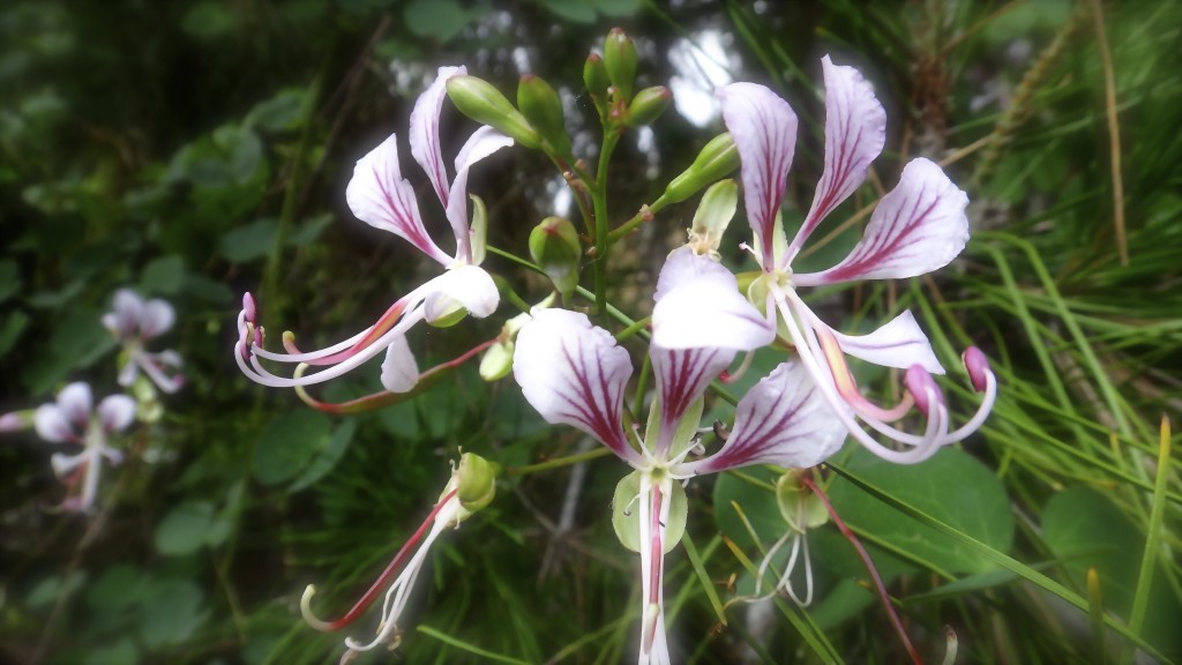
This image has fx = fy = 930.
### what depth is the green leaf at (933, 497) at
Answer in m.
The green leaf at (933, 497) sits about 0.127 m away.

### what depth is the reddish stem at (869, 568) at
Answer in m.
The reddish stem at (869, 568) sits about 0.104 m away.

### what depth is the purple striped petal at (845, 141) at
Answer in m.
The purple striped petal at (845, 141) sits about 0.103 m away.

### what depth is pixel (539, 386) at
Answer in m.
Pixel (539, 386) sits about 0.095 m away.

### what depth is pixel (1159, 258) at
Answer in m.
Pixel (1159, 258) sits about 0.154 m away.

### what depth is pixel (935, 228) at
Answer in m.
Pixel (935, 228) sits about 0.104 m away.

